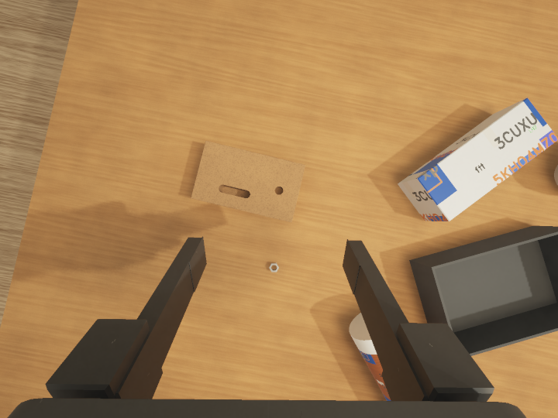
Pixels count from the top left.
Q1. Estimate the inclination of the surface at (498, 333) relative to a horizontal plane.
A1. 90°

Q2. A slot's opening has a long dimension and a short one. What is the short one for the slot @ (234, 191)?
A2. 0.009 m

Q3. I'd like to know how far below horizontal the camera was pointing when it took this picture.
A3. 88°

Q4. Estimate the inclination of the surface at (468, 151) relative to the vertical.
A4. 90°

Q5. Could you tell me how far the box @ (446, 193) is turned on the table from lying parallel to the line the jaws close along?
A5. 37°

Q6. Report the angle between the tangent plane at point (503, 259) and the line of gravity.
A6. 90°

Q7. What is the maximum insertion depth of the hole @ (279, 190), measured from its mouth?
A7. 0.009 m

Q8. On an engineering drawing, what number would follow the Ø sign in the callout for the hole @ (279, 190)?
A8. 0.009 m

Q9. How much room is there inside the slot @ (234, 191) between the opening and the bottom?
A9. 0.017 m

